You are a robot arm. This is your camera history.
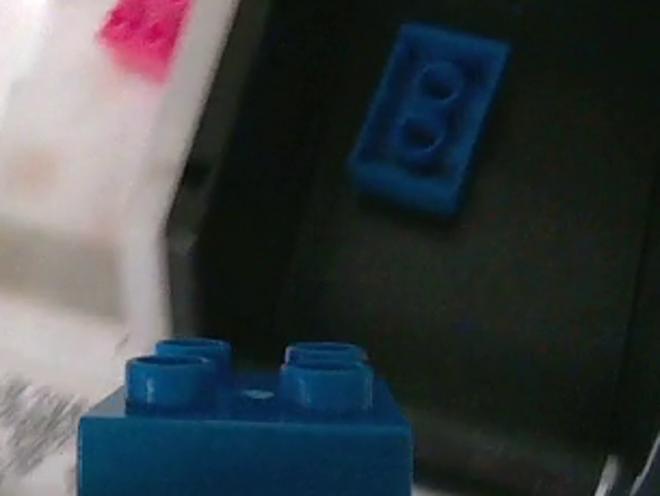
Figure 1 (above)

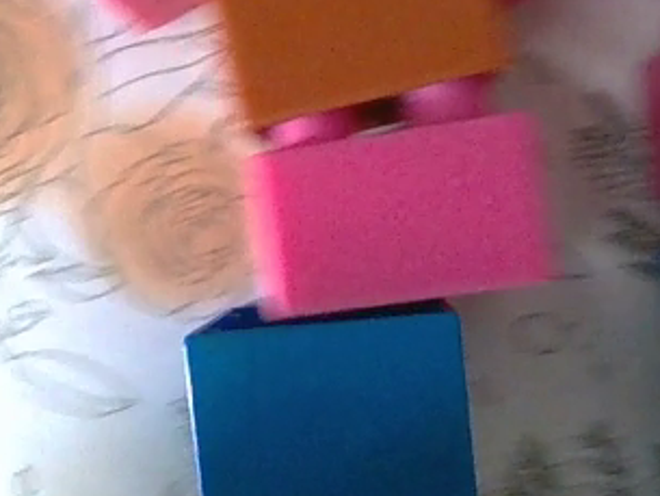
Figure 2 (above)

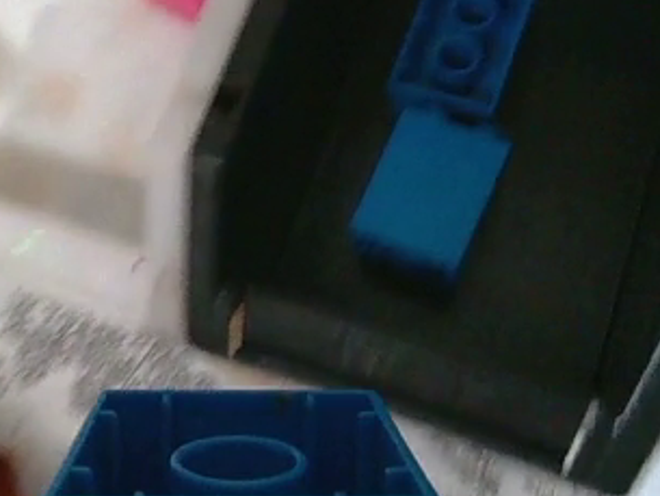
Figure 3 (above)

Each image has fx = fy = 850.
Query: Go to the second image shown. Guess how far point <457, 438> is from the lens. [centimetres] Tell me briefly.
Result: Its depth is about 9.6 centimetres.
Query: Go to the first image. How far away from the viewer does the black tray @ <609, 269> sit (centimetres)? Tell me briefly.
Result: Close to 24.9 centimetres.
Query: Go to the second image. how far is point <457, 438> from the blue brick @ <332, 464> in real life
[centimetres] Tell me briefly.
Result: Close to 1.4 centimetres.
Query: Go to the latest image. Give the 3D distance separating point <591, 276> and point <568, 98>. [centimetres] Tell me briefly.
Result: Somewhere around 5.7 centimetres.
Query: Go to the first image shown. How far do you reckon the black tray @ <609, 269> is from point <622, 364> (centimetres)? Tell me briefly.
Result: roughly 2.7 centimetres
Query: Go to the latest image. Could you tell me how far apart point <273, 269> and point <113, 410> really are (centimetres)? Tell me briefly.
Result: ~17.6 centimetres
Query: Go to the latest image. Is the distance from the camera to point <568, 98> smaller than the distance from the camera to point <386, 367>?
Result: no
